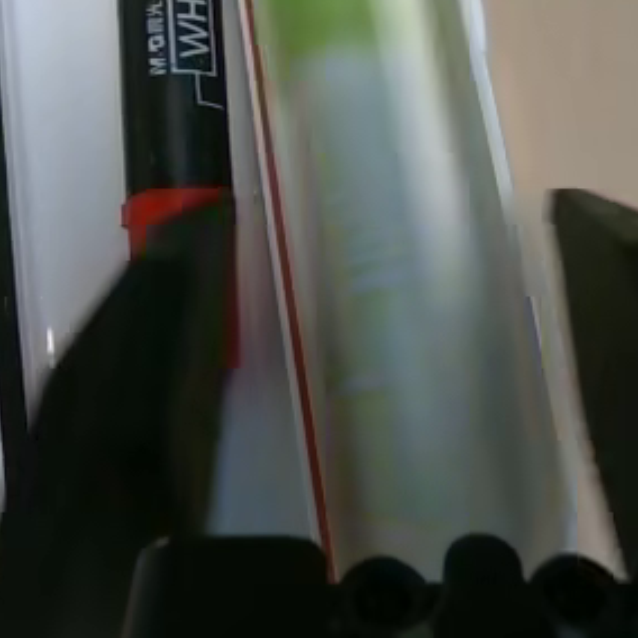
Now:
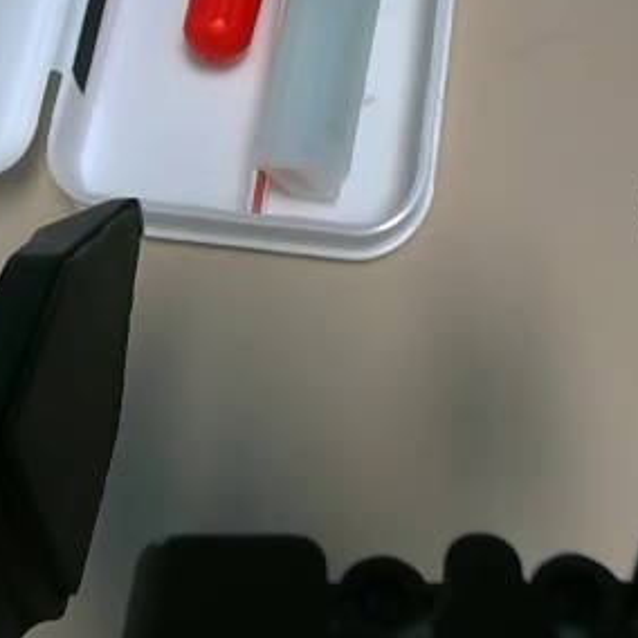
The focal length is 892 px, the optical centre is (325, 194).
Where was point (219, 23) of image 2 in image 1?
hidden
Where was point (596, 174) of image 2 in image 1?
out of view
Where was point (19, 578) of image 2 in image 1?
on the gripper
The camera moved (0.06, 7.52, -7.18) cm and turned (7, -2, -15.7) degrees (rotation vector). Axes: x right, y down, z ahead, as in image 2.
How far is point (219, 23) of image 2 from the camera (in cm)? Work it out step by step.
Same point in image 1: hidden, so can't triangulate
Depth by eye: about 20.5 cm
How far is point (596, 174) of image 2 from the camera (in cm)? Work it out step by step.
Same point in image 1: out of view, so can't triangulate
Depth by eye: about 20.0 cm
